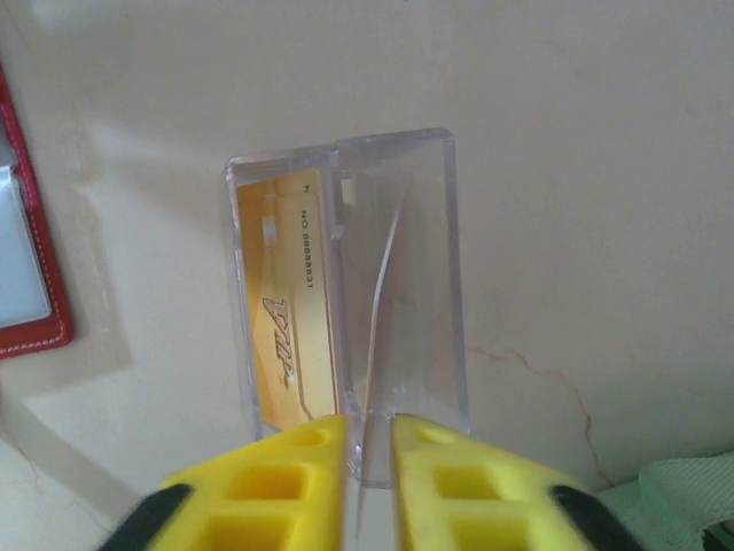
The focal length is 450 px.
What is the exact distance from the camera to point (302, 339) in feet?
0.482

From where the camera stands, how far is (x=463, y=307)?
0.612 ft

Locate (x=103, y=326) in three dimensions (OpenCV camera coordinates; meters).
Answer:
(-0.110, 0.022, 0.189)

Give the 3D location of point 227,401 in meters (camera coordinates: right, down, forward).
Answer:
(-0.059, 0.054, 0.192)

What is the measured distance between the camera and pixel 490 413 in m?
0.191

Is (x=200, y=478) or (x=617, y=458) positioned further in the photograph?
(x=617, y=458)

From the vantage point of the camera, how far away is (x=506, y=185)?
0.593 ft

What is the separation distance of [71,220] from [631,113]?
0.757 ft

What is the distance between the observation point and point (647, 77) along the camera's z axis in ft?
0.577

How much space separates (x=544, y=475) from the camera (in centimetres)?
6.6

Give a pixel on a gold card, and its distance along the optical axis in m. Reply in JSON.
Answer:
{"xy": [281, 333], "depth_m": 0.157}

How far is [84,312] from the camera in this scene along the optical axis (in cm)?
18.8

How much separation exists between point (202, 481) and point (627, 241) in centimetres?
18.2

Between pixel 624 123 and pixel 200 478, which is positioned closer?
pixel 200 478

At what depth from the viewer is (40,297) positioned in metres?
0.181

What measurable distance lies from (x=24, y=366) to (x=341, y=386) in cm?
15.0

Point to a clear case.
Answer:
(401, 230)

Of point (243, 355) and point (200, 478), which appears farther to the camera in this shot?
point (243, 355)

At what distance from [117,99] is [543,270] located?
0.607ft
